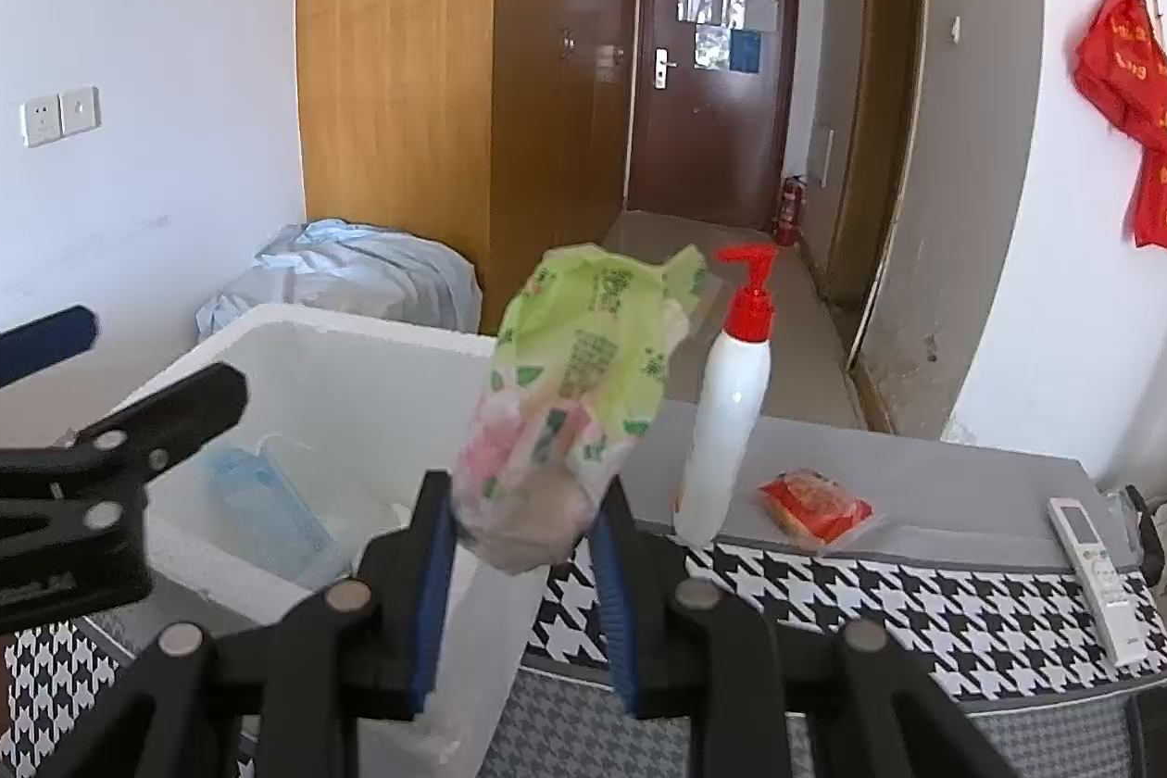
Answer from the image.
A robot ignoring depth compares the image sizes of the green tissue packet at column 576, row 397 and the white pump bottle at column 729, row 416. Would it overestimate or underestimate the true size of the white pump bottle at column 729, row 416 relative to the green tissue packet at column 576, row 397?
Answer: underestimate
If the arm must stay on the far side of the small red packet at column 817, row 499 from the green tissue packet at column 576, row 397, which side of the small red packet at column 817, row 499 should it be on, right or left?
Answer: right
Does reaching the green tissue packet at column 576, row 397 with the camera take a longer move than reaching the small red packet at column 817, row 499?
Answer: no
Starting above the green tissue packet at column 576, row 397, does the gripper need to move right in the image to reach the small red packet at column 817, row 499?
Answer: yes
